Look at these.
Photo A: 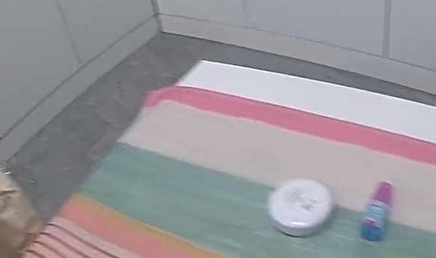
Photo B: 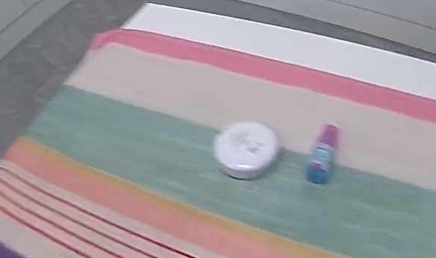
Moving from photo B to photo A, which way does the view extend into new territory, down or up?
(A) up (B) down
A
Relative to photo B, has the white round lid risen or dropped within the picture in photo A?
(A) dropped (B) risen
A
